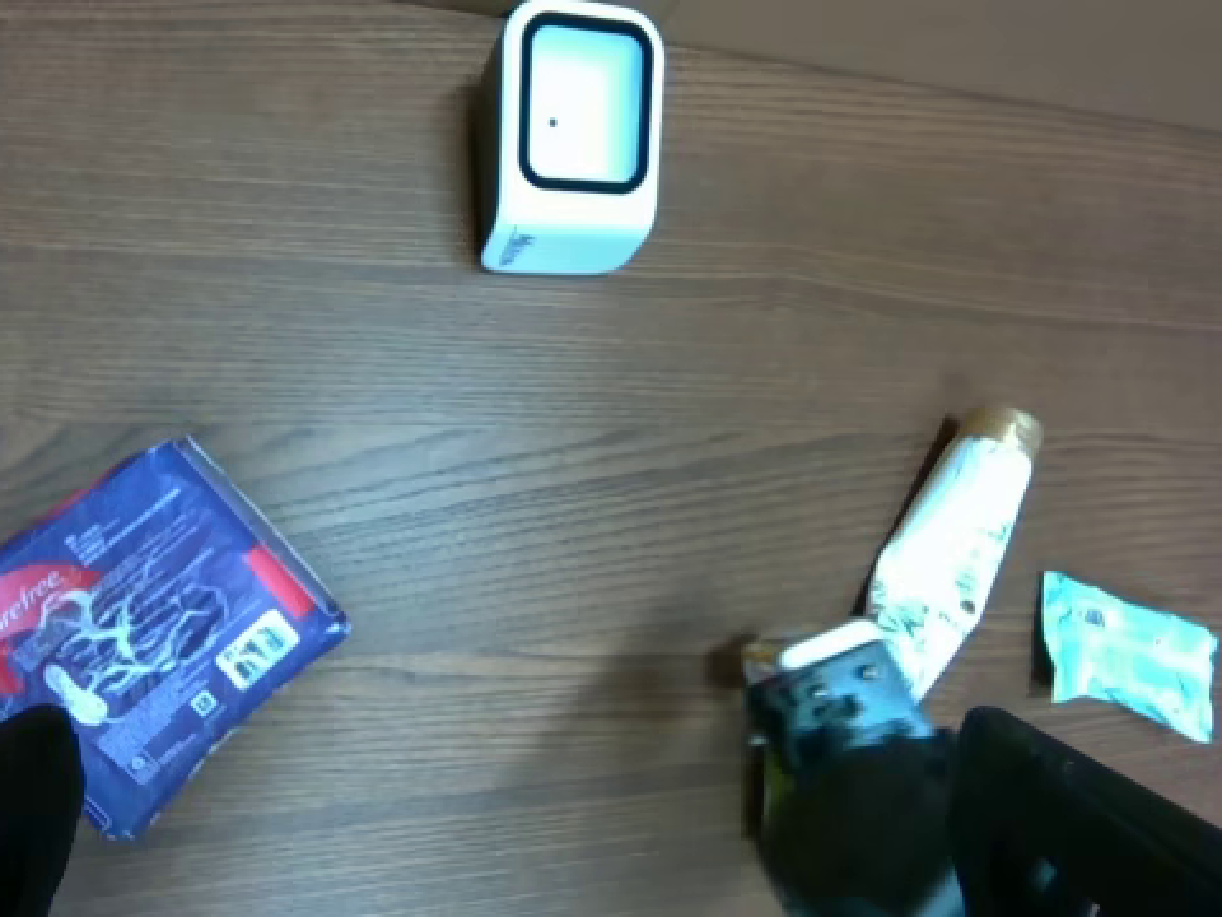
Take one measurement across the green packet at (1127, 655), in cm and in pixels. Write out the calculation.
Actual size ~ 6.9 cm
Edges: (1115, 702), (1141, 606)
Size in the image = sqrt((1141 - 1115)**2 + (702 - 606)**2) = 99 px
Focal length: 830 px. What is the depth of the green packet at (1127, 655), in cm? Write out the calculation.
Distance = focal length * actual size / size in the image = 830 * 6.9 / 99 = 57.8 cm
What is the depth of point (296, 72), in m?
0.461
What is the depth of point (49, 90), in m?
0.421
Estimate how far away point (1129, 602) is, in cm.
58.8
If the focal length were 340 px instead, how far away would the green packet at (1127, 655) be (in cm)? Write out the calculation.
Distance = focal length * actual size / size in the image = 340 * 6.9 / 99 = 23.7 cm
